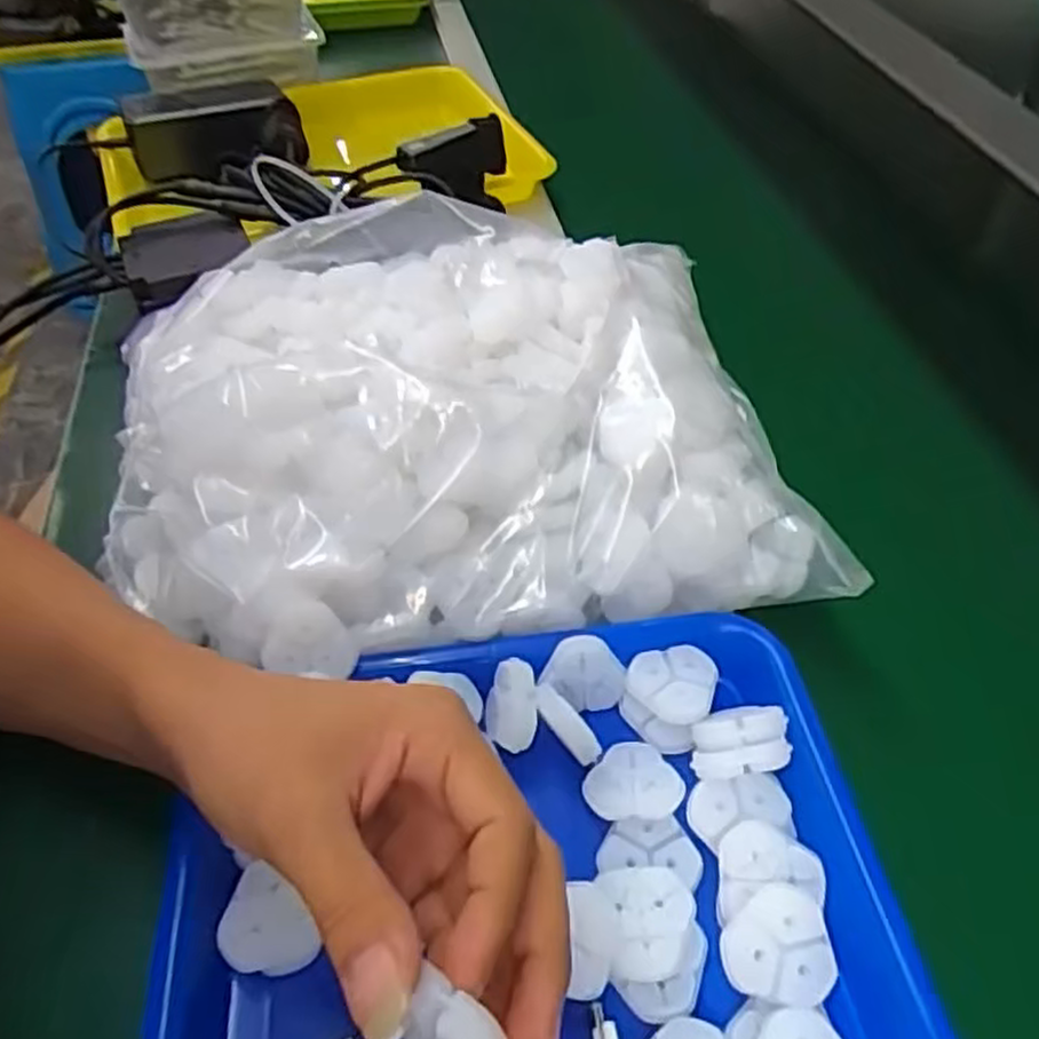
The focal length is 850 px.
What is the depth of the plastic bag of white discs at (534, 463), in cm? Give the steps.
Endpoints: (101, 559), (775, 458)
Physical size ~ 33.8 cm
Size in pixels = sqrt((775 - 101)**2 + (559 - 458)**2) = 682 px
Distance from the camera = focal length * physical size / size in pixels = 850 * 33.8 / 682 = 42.1 cm
